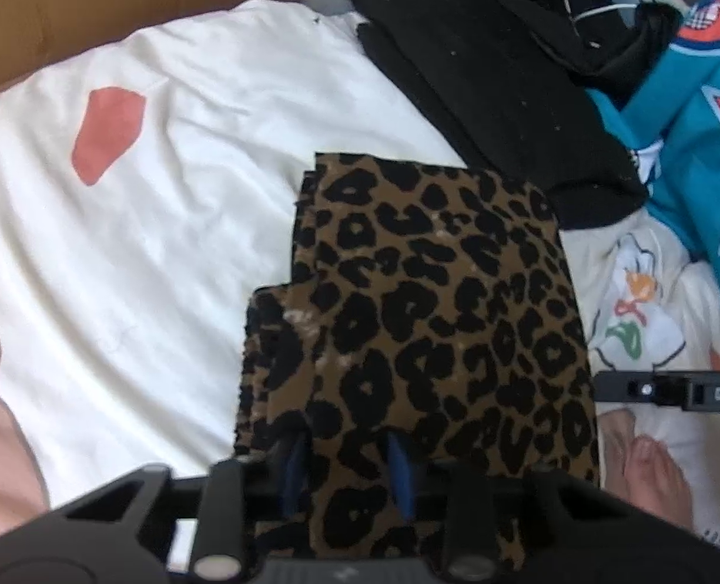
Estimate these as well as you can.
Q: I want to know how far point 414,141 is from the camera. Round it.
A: Approximately 30 cm.
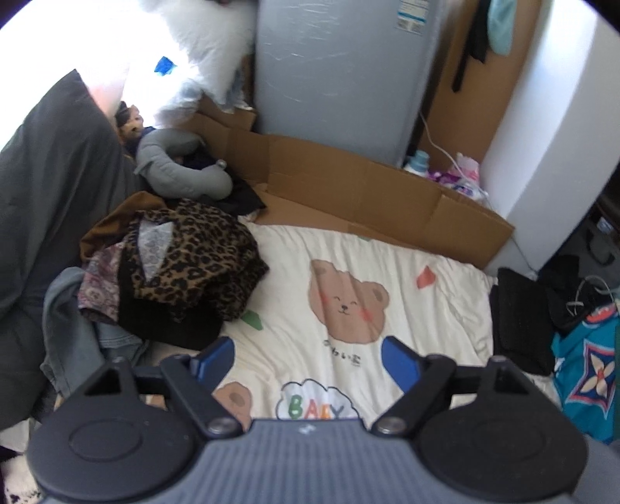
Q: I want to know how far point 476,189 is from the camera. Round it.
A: Approximately 70 cm.
